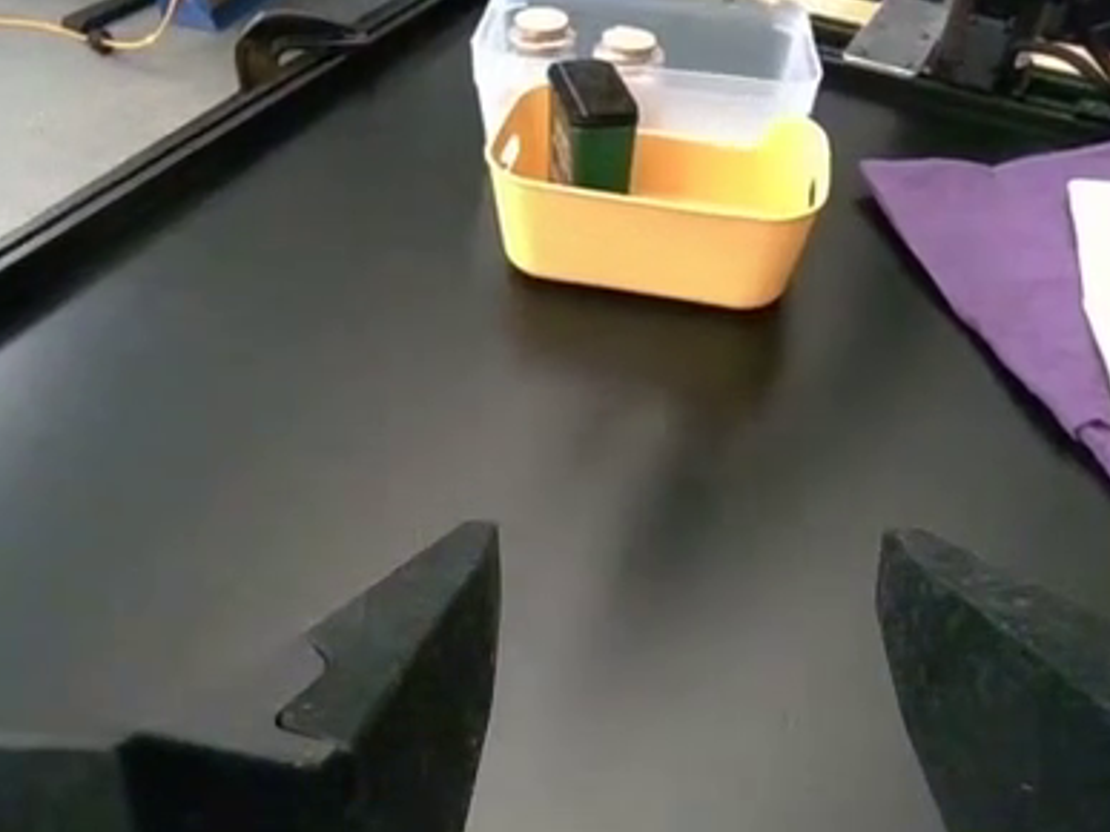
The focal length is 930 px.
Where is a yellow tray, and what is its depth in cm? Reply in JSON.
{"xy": [698, 239], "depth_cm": 39.0}
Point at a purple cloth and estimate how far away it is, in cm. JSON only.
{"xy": [979, 216], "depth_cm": 50.5}
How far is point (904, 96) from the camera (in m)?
0.618
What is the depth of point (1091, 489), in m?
0.375
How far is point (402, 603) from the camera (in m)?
0.082
